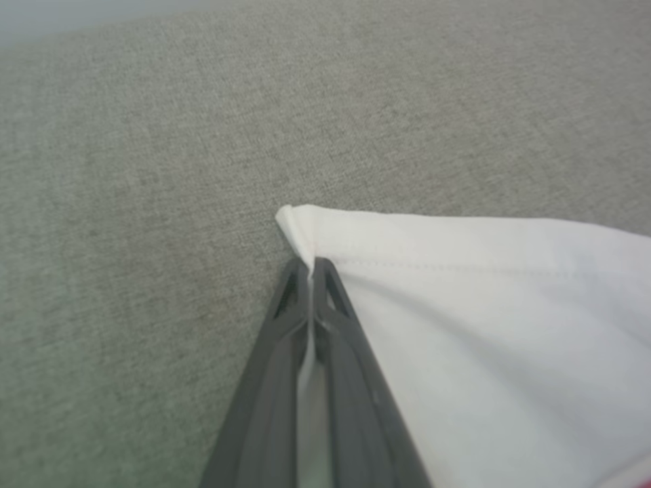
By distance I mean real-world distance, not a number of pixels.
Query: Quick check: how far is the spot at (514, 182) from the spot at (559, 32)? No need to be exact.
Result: 107mm
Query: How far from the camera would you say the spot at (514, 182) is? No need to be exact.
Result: 120mm
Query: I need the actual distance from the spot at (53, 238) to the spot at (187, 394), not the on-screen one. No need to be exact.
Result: 55mm
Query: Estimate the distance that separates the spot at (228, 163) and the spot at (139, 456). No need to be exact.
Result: 80mm
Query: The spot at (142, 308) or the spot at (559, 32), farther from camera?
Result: The spot at (559, 32)
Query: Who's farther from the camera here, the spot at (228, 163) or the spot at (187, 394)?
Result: The spot at (228, 163)
